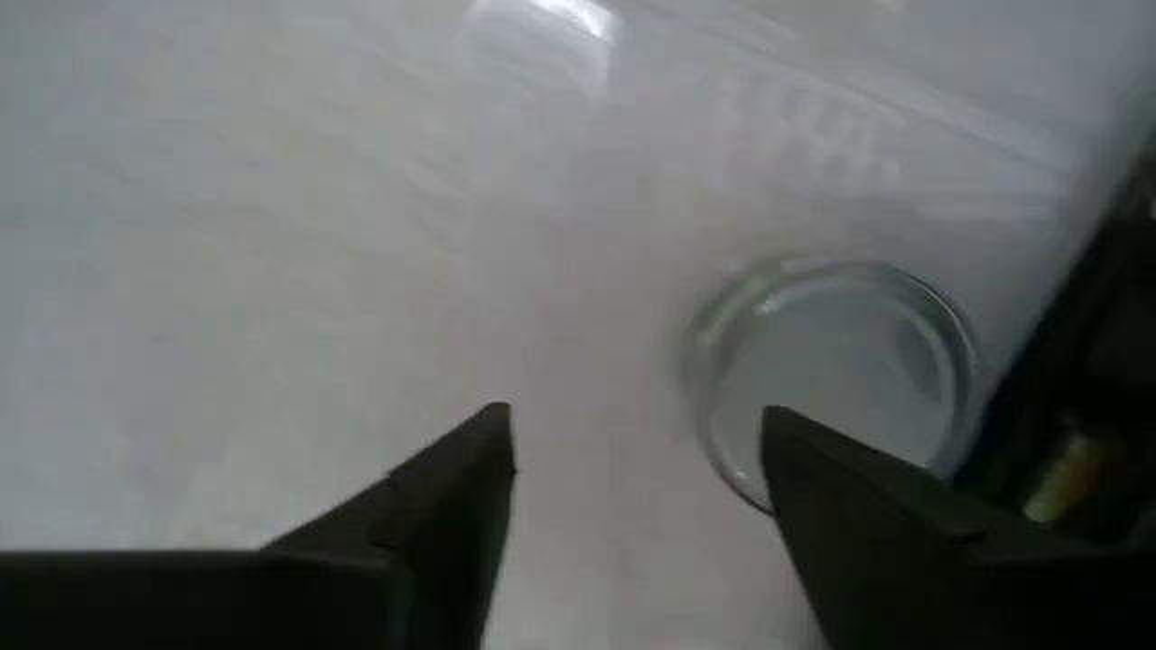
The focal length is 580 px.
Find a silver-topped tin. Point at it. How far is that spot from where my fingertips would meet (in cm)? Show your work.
Where the fingertips would meet: at (642, 427), depth ≈ 10.9 cm
Silver-topped tin: at (835, 376), depth ≈ 21.1 cm
Forward = object depth - fingertip depth = 21.1 - 10.9 = 10.2 cm
Right of the fingertips ≈ 8.0 cm
Down from the fingertips ≈ -0.1 cm
Distance = √(forward² + right² + down²) = √(10.2² + 8.0² + (-0.1)²) = 13.0 cm
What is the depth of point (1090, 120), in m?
0.190
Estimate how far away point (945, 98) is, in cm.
18.9
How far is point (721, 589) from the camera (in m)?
0.232
